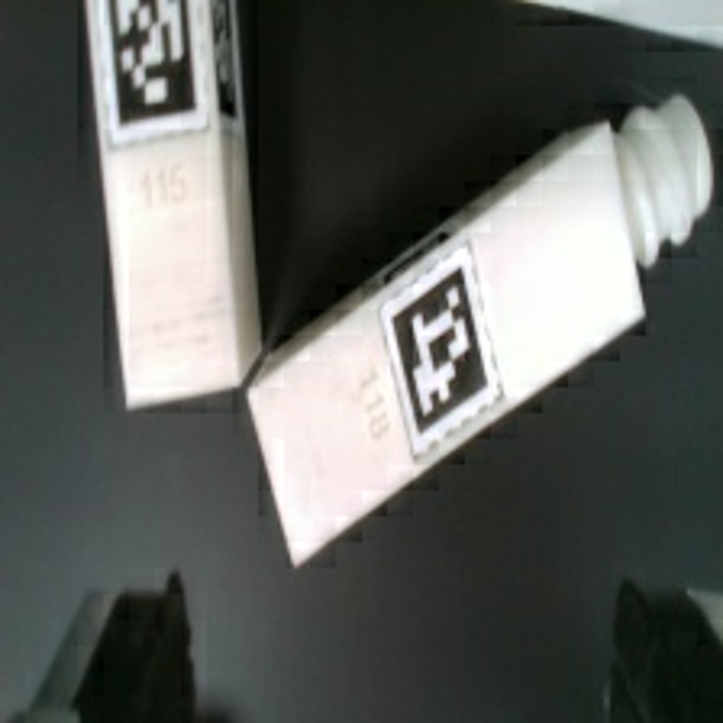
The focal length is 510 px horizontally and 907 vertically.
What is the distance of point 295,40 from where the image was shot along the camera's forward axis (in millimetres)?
155

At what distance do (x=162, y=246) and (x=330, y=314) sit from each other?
0.047m

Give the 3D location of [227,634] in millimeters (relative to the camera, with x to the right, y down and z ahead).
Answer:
(-48, 54, 175)

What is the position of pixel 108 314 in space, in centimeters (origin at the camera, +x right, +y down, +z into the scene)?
(-8.3, -0.7, 16.4)

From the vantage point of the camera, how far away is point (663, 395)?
16.6cm

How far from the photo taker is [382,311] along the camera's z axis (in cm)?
13.3

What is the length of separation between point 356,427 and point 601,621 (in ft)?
0.324

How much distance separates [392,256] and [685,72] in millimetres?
94

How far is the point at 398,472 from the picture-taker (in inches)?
5.41

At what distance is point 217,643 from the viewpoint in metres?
0.175

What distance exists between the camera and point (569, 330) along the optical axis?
133 millimetres

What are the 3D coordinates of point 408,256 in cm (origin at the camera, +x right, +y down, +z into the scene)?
(1.3, -1.7, 15.9)

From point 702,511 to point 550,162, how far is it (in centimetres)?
9.4

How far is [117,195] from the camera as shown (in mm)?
130

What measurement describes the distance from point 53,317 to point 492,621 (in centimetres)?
15.5

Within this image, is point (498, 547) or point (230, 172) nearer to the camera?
point (230, 172)

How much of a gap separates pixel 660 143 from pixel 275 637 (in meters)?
0.144

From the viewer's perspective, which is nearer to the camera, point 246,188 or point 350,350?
point 350,350

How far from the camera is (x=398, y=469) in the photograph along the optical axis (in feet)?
0.451

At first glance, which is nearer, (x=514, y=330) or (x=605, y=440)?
(x=514, y=330)

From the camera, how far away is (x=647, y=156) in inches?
5.32
